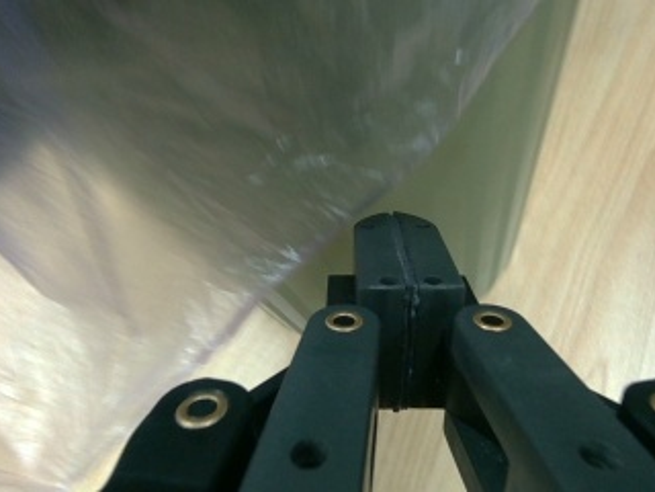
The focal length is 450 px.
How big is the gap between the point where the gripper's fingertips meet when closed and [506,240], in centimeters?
14.2

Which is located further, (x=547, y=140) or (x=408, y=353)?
(x=547, y=140)

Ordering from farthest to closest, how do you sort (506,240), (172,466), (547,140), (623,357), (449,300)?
1. (547,140)
2. (506,240)
3. (623,357)
4. (449,300)
5. (172,466)

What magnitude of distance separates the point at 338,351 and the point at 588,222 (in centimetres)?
20.4

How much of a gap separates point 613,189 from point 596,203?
0.043 ft

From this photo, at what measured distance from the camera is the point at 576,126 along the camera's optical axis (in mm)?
258

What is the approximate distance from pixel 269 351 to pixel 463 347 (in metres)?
0.17

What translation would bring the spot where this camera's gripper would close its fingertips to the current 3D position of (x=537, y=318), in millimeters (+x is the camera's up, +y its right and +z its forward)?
(-26, 81, 88)

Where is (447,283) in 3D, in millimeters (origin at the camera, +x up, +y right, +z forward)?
(-7, 23, 84)

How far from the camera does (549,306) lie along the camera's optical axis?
0.20 meters

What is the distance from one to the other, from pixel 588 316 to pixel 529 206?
0.227 ft

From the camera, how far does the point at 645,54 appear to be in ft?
0.90

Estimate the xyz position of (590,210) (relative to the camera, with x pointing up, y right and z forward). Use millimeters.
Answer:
(19, 138, 224)

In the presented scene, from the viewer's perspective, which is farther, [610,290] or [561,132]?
[561,132]

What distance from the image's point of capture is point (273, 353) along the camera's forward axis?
232 mm

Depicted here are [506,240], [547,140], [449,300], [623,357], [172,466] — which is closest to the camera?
[172,466]

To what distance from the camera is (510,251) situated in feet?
0.74

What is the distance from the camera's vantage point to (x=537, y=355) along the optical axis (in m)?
0.07

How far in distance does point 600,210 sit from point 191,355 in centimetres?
22.9

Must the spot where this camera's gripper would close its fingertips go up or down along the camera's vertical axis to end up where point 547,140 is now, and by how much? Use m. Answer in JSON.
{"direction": "up", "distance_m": 0.071}

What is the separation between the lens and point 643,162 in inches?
9.04

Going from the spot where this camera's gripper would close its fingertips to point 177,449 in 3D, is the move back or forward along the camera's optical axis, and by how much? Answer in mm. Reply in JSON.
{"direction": "back", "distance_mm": 61}

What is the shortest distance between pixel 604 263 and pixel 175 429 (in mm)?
214

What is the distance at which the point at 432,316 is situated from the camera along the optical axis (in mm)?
83

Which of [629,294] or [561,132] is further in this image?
[561,132]

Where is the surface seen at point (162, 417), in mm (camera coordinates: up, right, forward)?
(-22, -21, 58)

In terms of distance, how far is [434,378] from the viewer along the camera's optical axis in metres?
0.09
